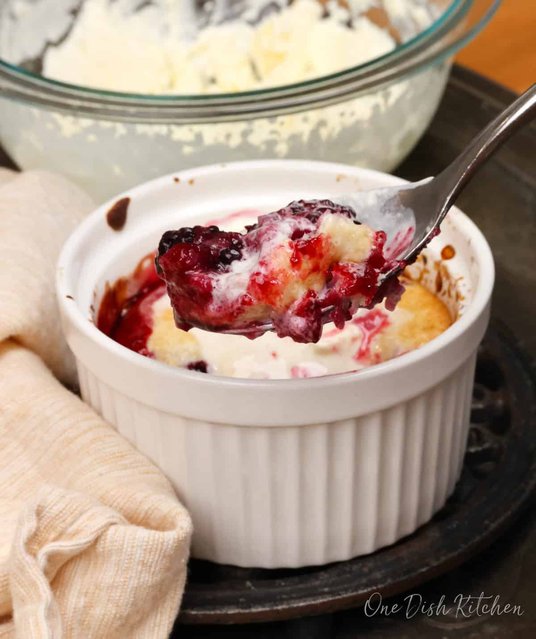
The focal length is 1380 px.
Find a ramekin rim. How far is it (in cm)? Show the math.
Position in the image: (270, 383)
Opposite edges: (56, 290), (487, 300)
Size in pixels = √((487 − 56)² + (300 − 290)²) = 431 px
Actual size ≈ 9.6 cm
Depth = focal length × actual size ÷ size in pixels = 1380 × 9.6 ÷ 431 = 30.7 cm
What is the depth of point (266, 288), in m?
0.289
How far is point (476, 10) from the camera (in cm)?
40.4
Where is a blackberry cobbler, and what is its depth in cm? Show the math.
Position in the image: (274, 271)
Opposite edges: (165, 282), (391, 261)
Size in pixels = √((391 − 165)² + (282 − 261)²) = 227 px
Actual size ≈ 4.8 cm
Depth = focal length × actual size ÷ size in pixels = 1380 × 4.8 ÷ 227 = 29.2 cm
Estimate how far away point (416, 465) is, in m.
0.316
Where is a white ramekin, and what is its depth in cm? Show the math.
Position in the image: (281, 428)
Opposite edges: (77, 231), (437, 508)
Size in pixels = √((437 − 77)² + (508 − 231)²) = 454 px
Actual size ≈ 10.3 cm
Depth = focal length × actual size ÷ size in pixels = 1380 × 10.3 ÷ 454 = 31.3 cm
